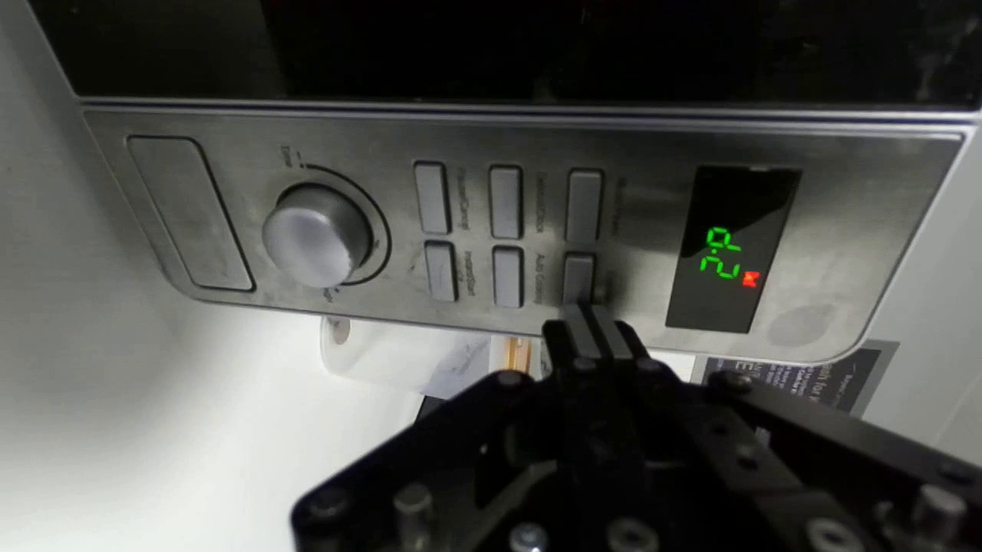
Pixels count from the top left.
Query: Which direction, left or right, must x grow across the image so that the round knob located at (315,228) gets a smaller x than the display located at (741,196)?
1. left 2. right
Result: 2
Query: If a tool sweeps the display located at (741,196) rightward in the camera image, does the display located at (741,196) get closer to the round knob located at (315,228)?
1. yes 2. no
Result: 2
